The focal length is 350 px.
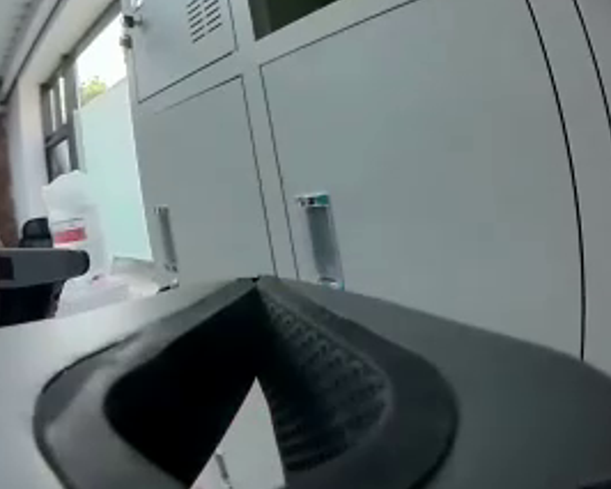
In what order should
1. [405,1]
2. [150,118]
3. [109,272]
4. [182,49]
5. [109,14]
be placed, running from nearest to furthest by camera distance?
[405,1]
[182,49]
[150,118]
[109,272]
[109,14]

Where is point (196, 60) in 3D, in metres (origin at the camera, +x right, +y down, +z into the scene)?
(-0.145, -0.238, 0.398)

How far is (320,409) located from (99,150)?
2.812 m

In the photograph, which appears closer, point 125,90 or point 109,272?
point 109,272

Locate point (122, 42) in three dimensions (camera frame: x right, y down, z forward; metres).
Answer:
(-0.320, -0.334, 0.476)

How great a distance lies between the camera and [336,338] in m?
0.087

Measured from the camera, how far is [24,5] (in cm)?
179.8

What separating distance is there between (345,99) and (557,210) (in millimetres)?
196

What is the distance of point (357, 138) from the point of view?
0.307 metres

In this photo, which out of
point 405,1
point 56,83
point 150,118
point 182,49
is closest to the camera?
point 405,1

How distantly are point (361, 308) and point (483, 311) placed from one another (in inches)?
9.17

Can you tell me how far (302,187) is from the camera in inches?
14.10

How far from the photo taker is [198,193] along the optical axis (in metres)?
0.465

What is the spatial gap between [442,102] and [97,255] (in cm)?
157.6

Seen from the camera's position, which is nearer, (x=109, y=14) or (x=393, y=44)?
(x=393, y=44)

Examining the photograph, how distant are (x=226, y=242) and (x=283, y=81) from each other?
222 millimetres

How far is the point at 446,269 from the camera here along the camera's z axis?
298 millimetres

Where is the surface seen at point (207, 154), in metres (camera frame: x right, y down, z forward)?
(-0.127, -0.112, 0.432)

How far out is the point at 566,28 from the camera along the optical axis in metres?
0.185

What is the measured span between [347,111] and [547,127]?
0.166 metres

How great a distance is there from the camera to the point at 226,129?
1.310 ft

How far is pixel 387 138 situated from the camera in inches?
11.41

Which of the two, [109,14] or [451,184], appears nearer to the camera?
[451,184]
